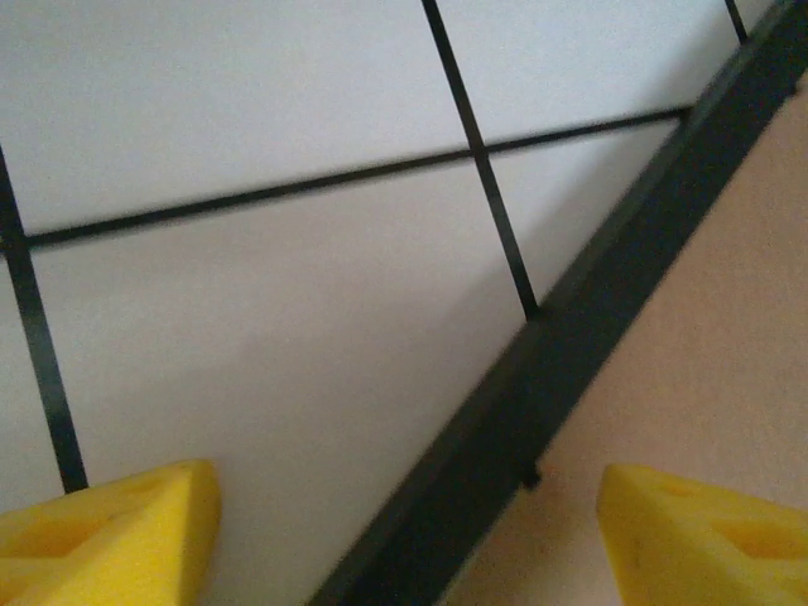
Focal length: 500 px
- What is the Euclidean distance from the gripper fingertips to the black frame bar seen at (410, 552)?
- 13 mm, roughly.
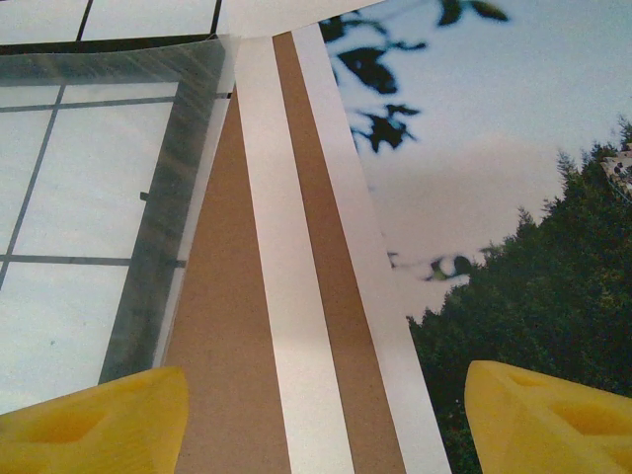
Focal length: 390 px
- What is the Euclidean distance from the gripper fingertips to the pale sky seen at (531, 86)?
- 177 mm, roughly.
